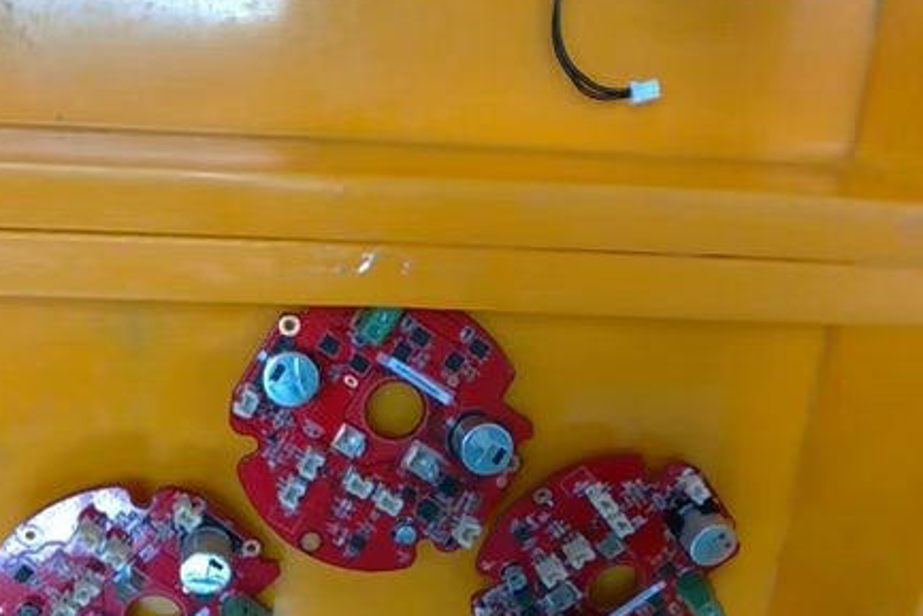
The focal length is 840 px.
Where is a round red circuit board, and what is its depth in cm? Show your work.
Pixel: (548, 563)
Endpoints: (473, 615), (727, 514)
Apparent span = sqrt((727 - 473)**2 + (615 - 514)**2) = 273 px
Physical span ~ 8.9 cm
Distance = focal length * physical span / apparent span = 840 * 8.9 / 273 = 27.4 cm
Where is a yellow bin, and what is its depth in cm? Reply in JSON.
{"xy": [146, 60], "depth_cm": 23.5}
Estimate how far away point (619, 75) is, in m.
0.244
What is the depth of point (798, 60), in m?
0.245
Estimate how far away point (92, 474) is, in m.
0.273
